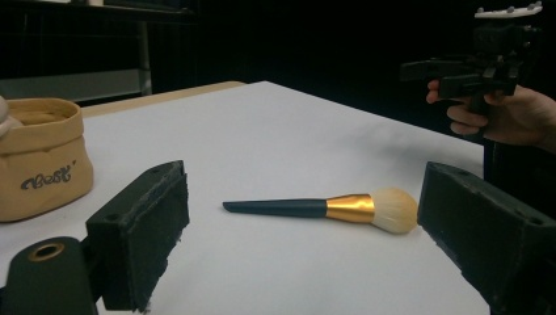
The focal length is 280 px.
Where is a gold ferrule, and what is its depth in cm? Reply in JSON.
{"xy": [350, 208], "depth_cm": 26.9}
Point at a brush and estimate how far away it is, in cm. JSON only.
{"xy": [383, 208], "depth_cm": 26.7}
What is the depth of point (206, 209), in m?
0.27
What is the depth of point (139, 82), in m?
1.85
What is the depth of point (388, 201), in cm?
26.9
